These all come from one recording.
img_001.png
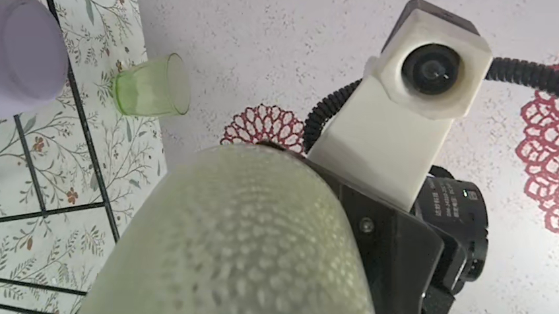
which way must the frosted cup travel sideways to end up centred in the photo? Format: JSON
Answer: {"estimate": "right"}
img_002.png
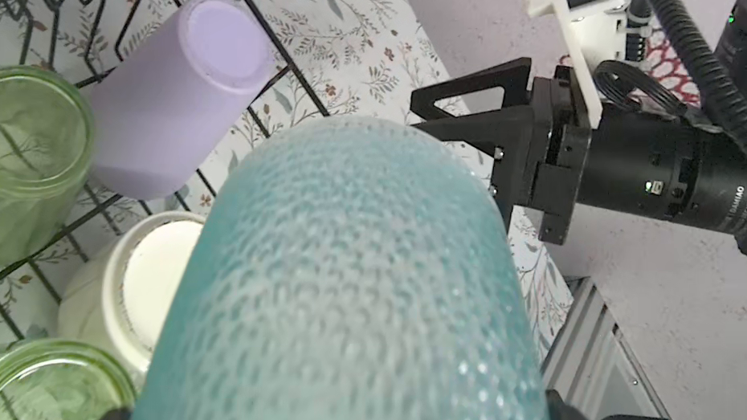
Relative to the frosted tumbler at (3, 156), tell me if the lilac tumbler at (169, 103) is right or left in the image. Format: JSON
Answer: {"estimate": "right"}
